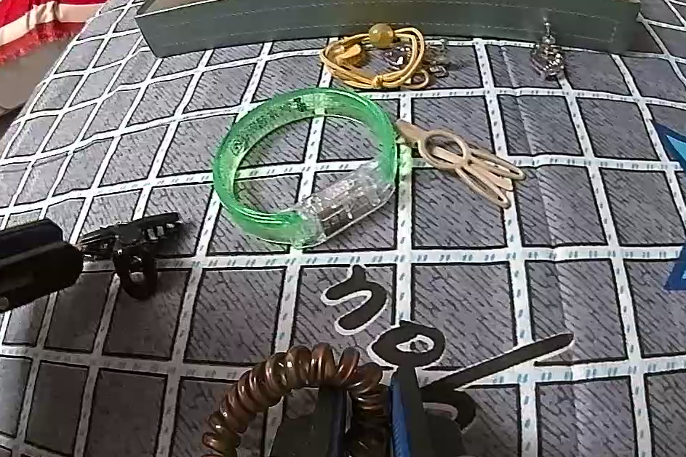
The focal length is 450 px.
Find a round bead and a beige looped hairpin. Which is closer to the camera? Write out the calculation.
Round bead: pixel (381, 35), depth ≈ 20.6 cm
Beige looped hairpin: pixel (466, 155), depth ≈ 16.7 cm
Depths: 16.7 < 20.6
Answer: beige looped hairpin
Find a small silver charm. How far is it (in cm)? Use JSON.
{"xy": [545, 52], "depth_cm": 19.4}
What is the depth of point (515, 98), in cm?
18.6
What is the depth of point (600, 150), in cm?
16.7
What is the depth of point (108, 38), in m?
0.281
